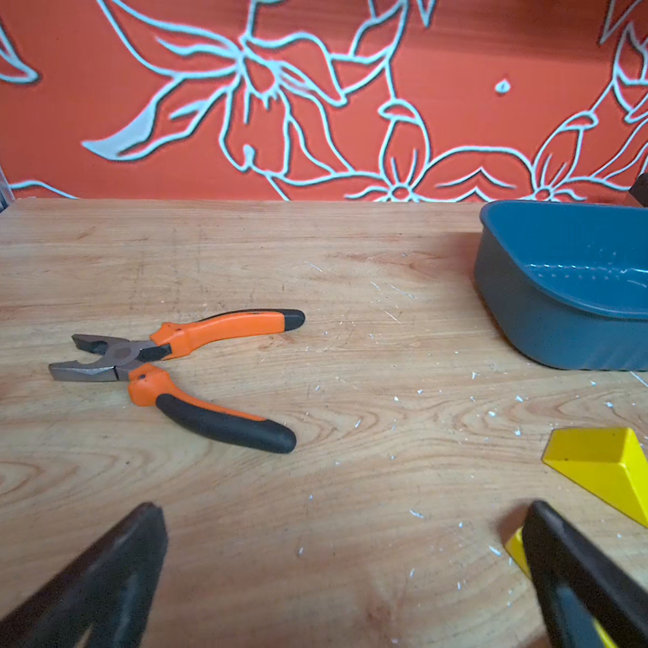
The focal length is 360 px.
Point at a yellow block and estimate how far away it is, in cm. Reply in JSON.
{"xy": [596, 455], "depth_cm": 19.7}
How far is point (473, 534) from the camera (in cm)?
18.2
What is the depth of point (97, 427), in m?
0.21
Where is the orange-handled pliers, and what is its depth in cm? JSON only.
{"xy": [236, 428], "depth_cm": 19.7}
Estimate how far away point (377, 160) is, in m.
0.49
